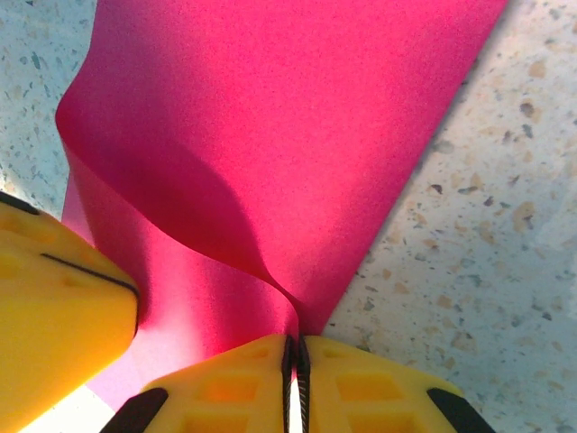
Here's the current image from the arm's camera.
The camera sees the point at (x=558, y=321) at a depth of 68mm.
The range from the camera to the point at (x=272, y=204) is 85mm.
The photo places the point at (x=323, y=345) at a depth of 81mm.
